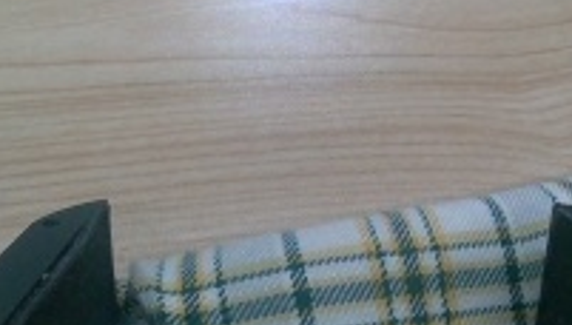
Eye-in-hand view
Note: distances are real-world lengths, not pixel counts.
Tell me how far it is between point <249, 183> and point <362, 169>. roughly 2.4 centimetres
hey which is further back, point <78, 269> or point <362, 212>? point <362, 212>
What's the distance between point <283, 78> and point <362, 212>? roughly 3.8 centimetres
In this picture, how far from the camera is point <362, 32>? roughly 15.0 centimetres
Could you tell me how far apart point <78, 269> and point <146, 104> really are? roughly 6.2 centimetres
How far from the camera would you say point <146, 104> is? roughly 13.5 centimetres
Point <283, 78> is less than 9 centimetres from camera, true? no
